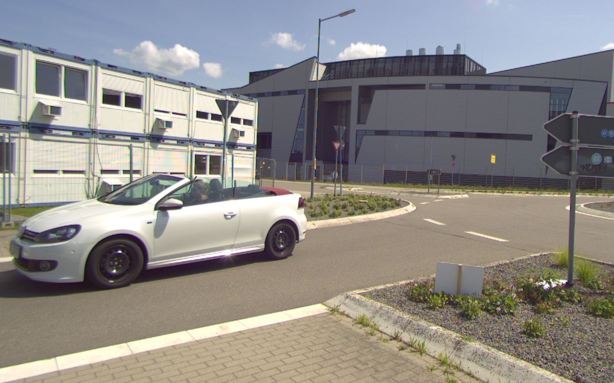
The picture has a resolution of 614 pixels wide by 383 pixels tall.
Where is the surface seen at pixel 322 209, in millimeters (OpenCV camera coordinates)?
(298, 310, 7968)

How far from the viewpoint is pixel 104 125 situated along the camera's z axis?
61.5 ft

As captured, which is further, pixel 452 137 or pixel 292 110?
pixel 292 110

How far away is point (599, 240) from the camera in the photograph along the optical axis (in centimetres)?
906

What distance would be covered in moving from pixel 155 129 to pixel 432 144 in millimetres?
43026

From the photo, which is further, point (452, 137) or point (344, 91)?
point (344, 91)

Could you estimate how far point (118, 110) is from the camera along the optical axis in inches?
755

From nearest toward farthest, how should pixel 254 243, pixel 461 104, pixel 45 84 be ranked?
1. pixel 254 243
2. pixel 45 84
3. pixel 461 104

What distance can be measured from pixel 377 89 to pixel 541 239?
52480 mm

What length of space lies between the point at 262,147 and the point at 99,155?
60274 millimetres

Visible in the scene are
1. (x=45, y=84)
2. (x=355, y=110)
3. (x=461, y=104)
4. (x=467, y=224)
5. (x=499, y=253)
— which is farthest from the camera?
(x=355, y=110)

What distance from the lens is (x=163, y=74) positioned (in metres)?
20.8

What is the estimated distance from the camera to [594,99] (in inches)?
2092

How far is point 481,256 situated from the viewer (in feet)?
23.7

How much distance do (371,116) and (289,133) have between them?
1477 cm

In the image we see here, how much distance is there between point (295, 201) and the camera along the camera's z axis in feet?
24.6

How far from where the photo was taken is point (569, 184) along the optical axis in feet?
16.2

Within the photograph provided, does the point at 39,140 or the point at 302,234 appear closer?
the point at 302,234

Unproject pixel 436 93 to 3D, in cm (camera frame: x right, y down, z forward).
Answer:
(1729, -1260, 5585)

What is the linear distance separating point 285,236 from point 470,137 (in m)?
52.8

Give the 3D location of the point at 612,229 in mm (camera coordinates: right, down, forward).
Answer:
(8086, 970, 10790)

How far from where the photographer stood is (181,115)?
71.7 feet

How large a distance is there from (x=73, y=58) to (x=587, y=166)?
18.2 metres
